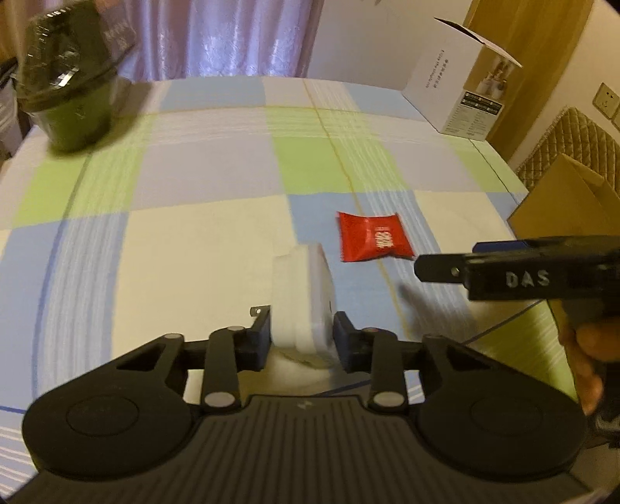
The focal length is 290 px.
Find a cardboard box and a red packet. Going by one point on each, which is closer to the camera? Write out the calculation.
Cardboard box: pixel (459, 83), depth ≈ 35.4 cm
Red packet: pixel (364, 237), depth ≈ 23.9 cm
Comparison: 23.9 < 35.4
Closer to the camera: red packet
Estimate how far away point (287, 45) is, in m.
1.07
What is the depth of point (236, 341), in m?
0.10
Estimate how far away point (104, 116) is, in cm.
24.7
